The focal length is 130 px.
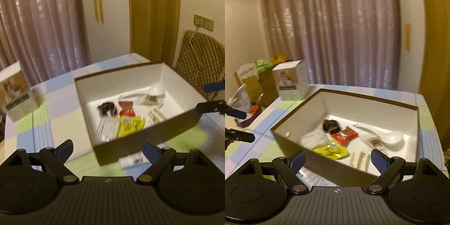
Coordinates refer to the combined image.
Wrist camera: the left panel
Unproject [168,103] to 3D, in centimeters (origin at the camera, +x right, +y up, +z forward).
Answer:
(20.7, 3.2, 44.4)

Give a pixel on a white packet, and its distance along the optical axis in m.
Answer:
[107, 129], 0.361 m

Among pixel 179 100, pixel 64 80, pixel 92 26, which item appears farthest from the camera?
pixel 92 26

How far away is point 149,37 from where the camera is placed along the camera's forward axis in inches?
28.76

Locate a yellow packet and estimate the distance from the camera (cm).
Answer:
(130,124), 38.0 cm

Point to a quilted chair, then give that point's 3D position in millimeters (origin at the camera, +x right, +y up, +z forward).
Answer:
(204, 55), at (645, 391, 670)

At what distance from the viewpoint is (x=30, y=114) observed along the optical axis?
0.44m

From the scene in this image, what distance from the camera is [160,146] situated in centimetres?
33.7

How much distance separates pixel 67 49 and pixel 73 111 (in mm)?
1156

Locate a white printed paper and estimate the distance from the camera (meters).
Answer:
[132,161], 0.293 meters

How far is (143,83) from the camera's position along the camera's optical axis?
19.27 inches

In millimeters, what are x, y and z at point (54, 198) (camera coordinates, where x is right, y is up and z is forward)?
(-26, -39, 44)

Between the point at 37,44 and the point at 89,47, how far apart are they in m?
0.59

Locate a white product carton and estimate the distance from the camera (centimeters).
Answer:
[12, 92], 34.2 centimeters

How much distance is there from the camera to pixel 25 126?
15.61 inches

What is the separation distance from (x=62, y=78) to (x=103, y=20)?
2.028ft

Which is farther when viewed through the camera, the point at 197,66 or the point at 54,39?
the point at 54,39

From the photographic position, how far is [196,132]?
1.161 ft

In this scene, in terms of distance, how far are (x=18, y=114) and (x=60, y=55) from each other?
1.13 metres

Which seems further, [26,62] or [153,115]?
[26,62]

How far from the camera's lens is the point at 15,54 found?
0.96 m

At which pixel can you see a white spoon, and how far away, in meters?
(153, 90), 0.470 meters

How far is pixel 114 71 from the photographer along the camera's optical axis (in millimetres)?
408
